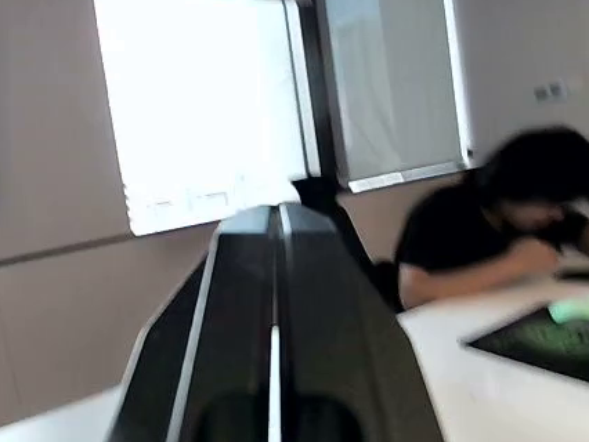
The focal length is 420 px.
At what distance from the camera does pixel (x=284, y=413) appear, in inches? ~2.4 in
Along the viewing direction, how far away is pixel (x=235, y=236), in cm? ~7.8 cm
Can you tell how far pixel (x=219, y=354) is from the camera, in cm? ~6.3 cm
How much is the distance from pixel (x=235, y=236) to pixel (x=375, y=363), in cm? ~3.2 cm
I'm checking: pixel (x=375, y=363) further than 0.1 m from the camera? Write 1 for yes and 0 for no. 0
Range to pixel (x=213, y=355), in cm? ~6.3 cm
